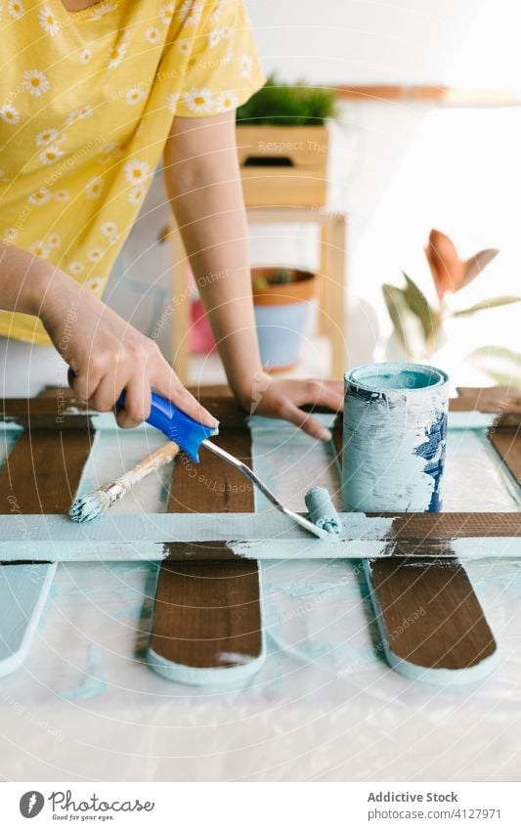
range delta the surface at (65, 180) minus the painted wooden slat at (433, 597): 0.54 m
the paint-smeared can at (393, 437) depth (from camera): 1.13 m
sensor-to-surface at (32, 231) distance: 1.60 m
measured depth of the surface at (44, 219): 1.59 m
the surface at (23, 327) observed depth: 1.57 m
